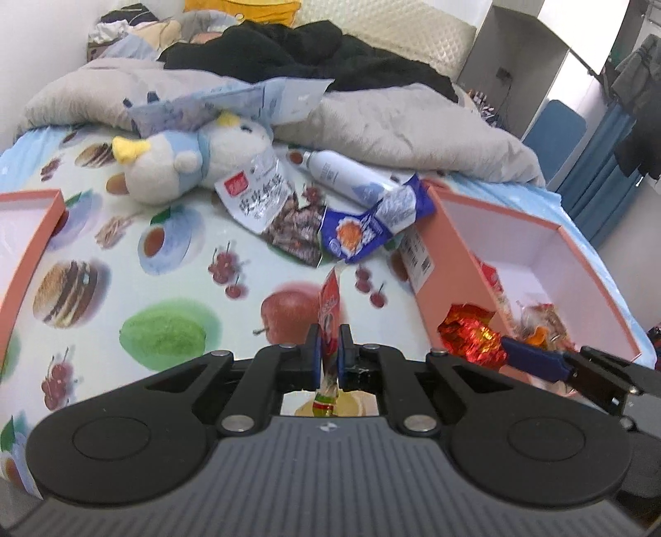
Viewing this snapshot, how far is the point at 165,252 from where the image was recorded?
1.116 feet

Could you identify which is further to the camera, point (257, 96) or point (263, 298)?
point (257, 96)

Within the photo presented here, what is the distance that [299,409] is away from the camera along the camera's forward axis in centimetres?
26.0

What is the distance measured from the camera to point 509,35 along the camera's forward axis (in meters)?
1.44

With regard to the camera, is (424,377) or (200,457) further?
(424,377)

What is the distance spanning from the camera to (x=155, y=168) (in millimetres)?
327

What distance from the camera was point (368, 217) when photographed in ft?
1.51

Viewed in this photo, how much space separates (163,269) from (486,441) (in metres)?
0.35

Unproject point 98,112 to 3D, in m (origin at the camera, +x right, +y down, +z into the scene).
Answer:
(-0.467, -0.296, 0.436)

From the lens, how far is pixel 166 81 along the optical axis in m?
0.50

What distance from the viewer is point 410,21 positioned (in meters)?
1.41

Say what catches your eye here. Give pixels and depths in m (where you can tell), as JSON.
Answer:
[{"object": "white bottle", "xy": [343, 173], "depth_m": 0.487}, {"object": "pink lid", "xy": [29, 231]}, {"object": "white snack bag", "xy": [256, 194], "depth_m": 0.423}, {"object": "fruit-print sheet", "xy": [173, 264], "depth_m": 0.332}, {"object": "thin red snack packet", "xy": [329, 301]}, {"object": "grey quilt", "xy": [392, 119], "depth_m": 0.659}]

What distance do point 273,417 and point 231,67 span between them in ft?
2.44

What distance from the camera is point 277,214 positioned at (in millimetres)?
416

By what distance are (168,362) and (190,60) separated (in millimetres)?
708

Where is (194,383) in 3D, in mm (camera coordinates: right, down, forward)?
(-37, 34, 74)

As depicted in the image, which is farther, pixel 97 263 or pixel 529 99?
pixel 529 99

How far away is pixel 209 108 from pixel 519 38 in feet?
7.43
